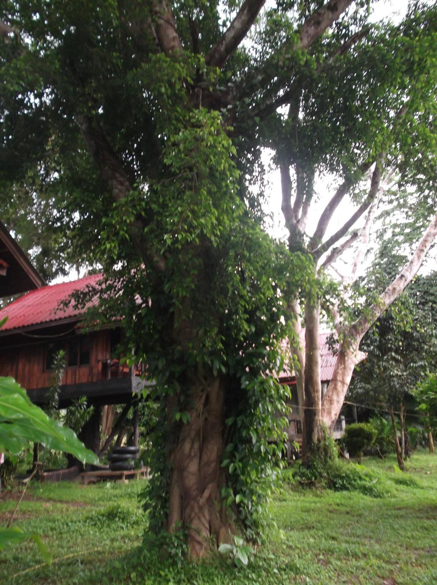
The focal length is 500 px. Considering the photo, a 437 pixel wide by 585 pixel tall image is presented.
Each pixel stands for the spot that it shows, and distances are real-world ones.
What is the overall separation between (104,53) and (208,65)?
1372 millimetres

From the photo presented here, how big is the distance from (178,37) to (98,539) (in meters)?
6.95

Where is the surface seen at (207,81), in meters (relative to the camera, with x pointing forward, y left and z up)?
(6.18, 0.13, 2.62)

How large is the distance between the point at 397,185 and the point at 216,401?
755cm

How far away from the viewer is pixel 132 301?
5.95 meters

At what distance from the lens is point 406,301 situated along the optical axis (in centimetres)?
1166

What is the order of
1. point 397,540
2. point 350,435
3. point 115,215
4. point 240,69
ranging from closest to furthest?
point 115,215 < point 397,540 < point 240,69 < point 350,435

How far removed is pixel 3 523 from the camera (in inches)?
300

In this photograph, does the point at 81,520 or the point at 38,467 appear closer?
the point at 81,520

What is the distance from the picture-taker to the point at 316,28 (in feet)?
22.2

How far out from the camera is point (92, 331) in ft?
45.2

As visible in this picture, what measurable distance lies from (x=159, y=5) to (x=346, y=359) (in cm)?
828

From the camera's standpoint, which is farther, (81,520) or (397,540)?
(81,520)

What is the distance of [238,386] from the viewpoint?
226 inches

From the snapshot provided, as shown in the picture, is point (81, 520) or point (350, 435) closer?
point (81, 520)

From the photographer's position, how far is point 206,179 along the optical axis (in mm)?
5238

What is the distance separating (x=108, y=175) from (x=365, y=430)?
1351 cm

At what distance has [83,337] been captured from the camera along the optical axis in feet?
47.9

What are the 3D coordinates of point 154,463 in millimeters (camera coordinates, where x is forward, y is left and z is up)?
(5508, 703, -1895)

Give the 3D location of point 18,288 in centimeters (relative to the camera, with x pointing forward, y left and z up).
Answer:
(1025, 413, 8)

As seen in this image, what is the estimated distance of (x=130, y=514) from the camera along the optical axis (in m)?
7.64

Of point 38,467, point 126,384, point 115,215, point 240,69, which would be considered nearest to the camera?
point 115,215

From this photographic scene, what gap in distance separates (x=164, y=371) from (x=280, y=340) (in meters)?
1.37
